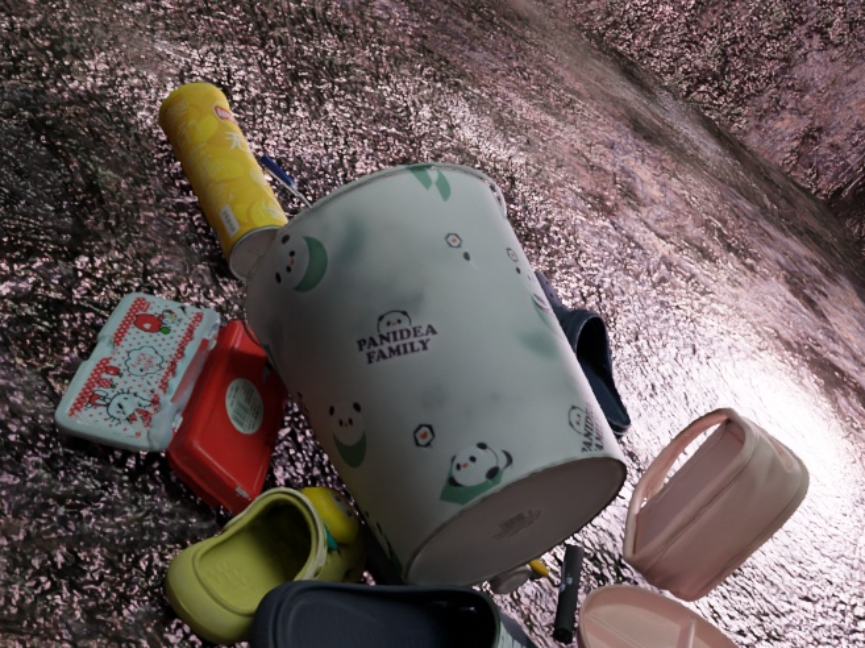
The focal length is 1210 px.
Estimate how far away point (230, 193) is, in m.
1.120
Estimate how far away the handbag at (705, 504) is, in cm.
128.6
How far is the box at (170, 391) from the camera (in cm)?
91.6
